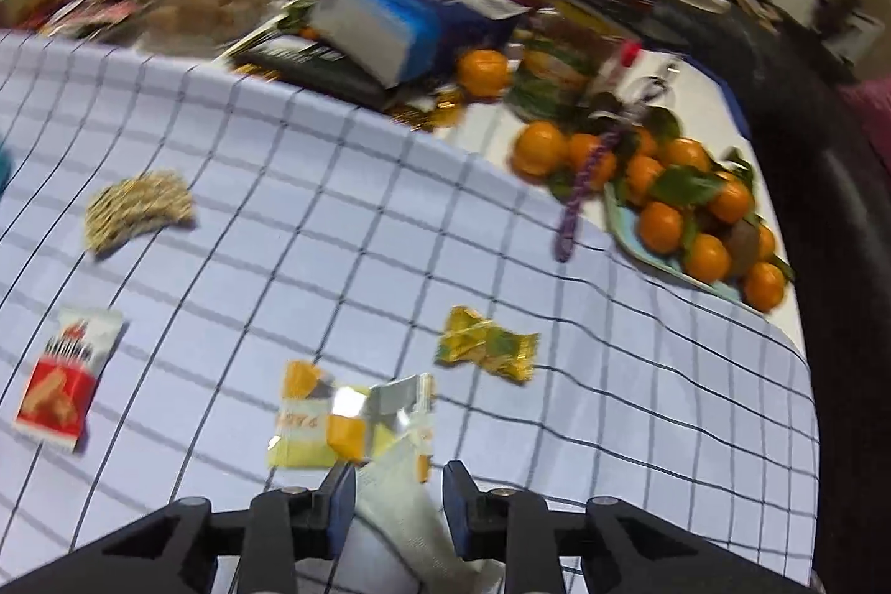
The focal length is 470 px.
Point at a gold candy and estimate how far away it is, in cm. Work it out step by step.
Position in the image: (484, 345)
Opposite edges: (442, 333), (535, 356)
Size in pixels = sqrt((535 - 442)^2 + (356 - 333)^2) = 96 px
Real size: about 5.3 cm
Depth = focal length * real size / size in pixels = 470 * 5.3 / 96 = 25.9 cm
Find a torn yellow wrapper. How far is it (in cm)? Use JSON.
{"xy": [318, 429], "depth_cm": 21.2}
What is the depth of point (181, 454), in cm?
20.1
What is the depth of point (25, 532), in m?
0.163
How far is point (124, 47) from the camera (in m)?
0.320
